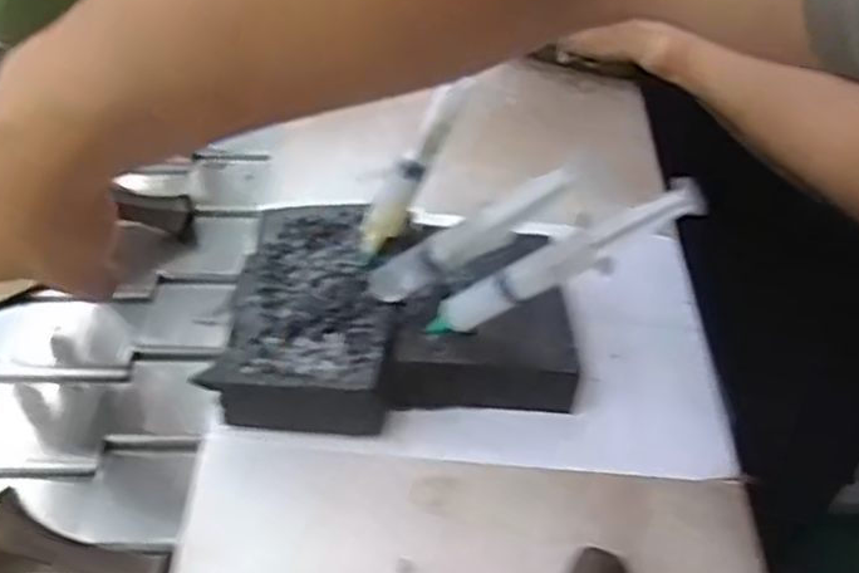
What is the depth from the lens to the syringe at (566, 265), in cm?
35.4
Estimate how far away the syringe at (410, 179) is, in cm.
42.0
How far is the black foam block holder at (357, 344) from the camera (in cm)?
41.1
